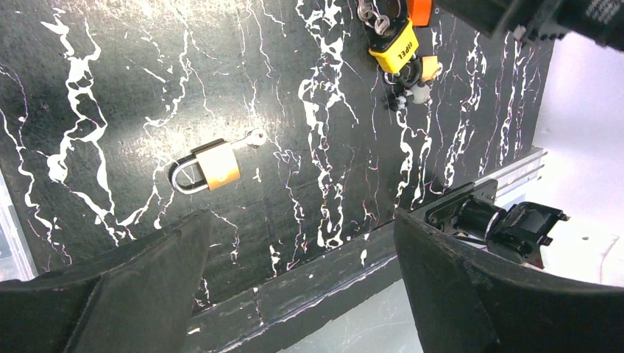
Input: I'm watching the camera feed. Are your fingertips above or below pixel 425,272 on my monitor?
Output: Above
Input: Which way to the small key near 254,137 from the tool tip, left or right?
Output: Left
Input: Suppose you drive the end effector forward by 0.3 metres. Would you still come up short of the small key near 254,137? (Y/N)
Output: N
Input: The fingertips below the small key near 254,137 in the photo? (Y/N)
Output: Y
